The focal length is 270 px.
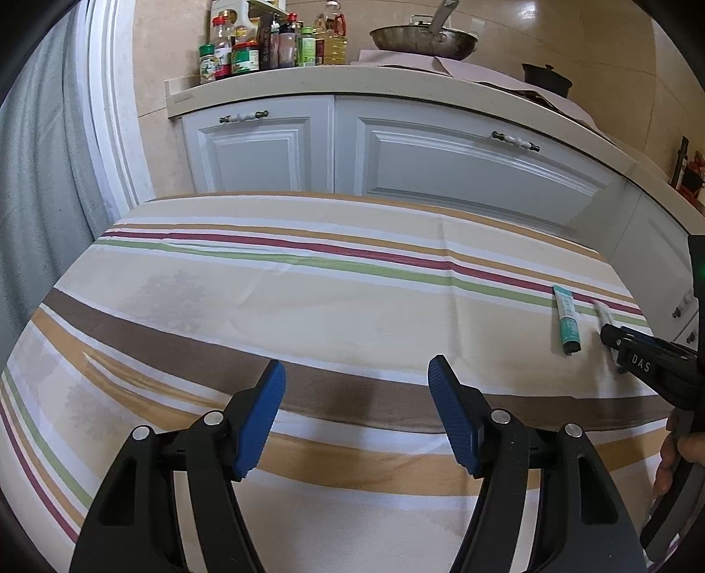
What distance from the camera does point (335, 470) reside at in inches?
4.40

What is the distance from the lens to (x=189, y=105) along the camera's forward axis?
423 mm

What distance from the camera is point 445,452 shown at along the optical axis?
119 millimetres

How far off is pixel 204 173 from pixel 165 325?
1.895 feet

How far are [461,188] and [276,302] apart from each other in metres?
0.54

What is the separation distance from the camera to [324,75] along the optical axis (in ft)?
1.29

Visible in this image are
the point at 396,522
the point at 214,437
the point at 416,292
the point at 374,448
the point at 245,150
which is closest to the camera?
the point at 214,437

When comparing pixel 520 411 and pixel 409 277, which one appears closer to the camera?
pixel 520 411

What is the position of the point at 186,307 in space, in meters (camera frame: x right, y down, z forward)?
(-0.131, 0.009, 0.180)

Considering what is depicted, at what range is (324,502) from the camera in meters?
0.10

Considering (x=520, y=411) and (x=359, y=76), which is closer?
(x=520, y=411)

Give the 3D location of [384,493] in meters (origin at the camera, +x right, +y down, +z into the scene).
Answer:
(0.014, 0.095, 0.104)

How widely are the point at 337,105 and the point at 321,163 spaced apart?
139 millimetres

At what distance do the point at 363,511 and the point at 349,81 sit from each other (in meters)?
0.60

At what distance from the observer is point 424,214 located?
29.4 centimetres

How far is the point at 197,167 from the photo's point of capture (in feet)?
1.80

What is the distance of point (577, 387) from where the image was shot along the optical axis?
0.14 metres

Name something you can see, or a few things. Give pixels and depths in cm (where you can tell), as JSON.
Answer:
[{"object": "pan", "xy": [422, 39]}, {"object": "pale countertop", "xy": [396, 86], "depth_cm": 40.0}]
